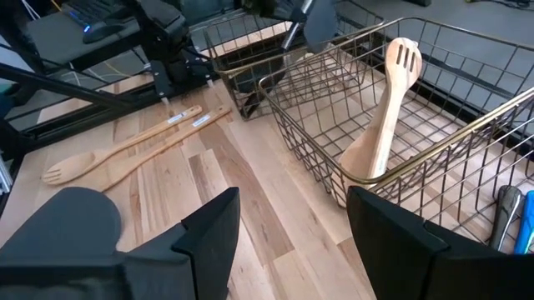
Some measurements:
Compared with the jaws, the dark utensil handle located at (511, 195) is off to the right.
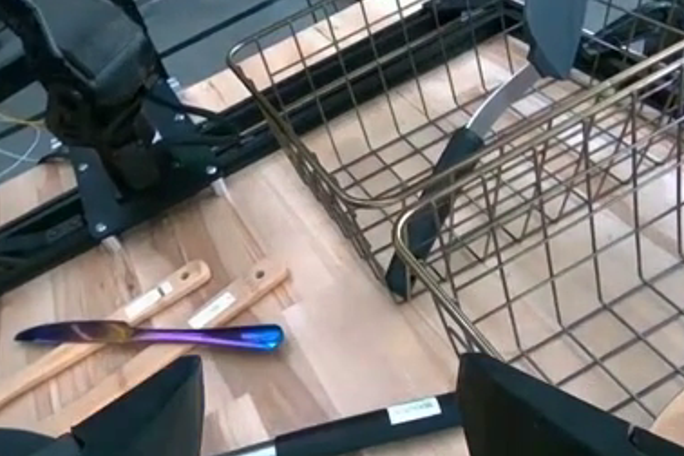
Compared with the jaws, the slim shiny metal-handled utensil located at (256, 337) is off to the left.
